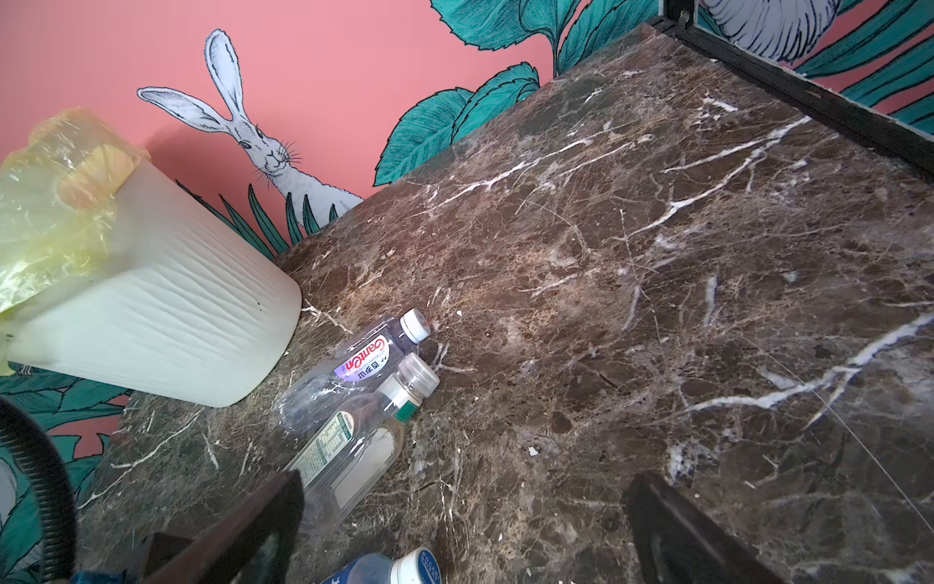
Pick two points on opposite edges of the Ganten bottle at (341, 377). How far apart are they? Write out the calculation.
Physical size ≈ 18.4 cm
Endpoints: (281, 421), (424, 318)
Size in pixels = √((424 - 281)² + (421 - 318)²) = 176 px
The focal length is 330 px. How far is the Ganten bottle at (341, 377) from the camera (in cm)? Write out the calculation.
Depth = focal length × physical size / size in pixels = 330 × 18.4 / 176 = 34.5 cm
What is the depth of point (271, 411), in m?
0.44
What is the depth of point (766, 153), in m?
0.29
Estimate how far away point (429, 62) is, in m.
0.51
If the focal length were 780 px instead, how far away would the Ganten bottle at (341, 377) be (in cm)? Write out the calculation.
Depth = focal length × physical size / size in pixels = 780 × 18.4 / 176 = 81.5 cm
